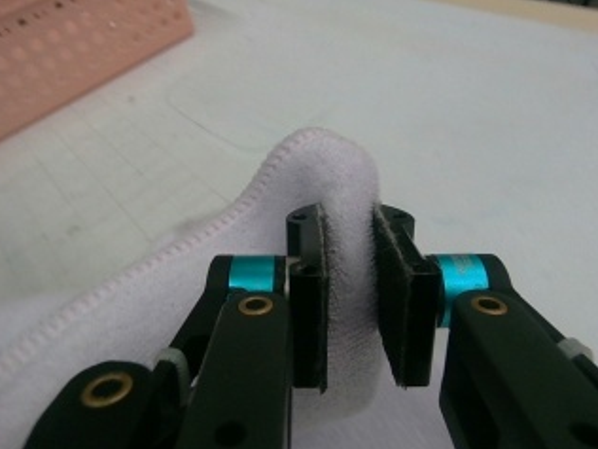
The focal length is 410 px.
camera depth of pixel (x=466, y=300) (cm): 7.0
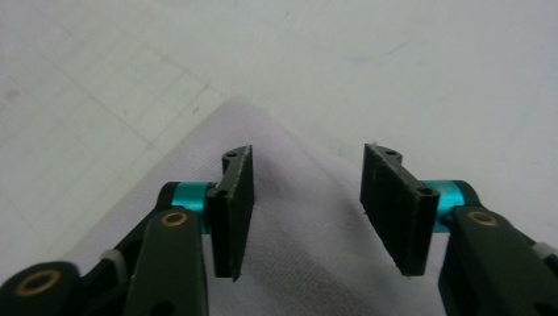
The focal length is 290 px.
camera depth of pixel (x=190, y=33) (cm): 18.8
